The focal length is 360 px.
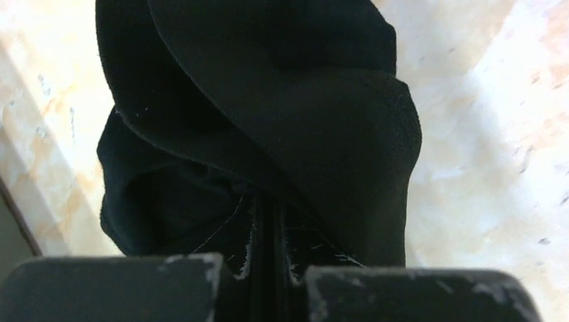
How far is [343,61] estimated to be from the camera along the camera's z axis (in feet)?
0.43

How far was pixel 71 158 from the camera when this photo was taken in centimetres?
18.3

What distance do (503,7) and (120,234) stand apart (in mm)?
163

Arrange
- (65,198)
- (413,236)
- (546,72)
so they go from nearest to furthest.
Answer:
(546,72) < (413,236) < (65,198)

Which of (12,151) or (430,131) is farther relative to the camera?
(12,151)

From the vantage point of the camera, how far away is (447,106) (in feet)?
0.43

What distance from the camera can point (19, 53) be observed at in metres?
0.17

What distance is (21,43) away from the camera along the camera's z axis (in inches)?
6.81

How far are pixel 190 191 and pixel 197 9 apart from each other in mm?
69

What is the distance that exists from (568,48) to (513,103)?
0.02 metres

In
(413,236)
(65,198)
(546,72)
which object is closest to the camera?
(546,72)

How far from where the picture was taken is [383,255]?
0.14 meters

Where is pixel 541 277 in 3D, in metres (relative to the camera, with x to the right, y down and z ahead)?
(0.097, 0.044, 0.139)

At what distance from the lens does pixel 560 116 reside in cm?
12.4

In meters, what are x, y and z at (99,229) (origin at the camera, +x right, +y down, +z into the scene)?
(-0.099, 0.036, 0.189)

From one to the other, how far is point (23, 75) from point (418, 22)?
18.9 cm

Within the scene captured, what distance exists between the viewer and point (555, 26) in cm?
11.8

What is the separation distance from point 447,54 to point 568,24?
0.119 ft

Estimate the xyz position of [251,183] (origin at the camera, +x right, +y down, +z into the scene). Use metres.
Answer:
(-0.011, 0.008, 0.122)

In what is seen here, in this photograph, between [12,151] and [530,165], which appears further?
[12,151]

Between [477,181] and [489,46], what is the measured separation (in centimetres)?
4.9

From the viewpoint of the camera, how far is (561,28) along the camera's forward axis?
0.12 meters
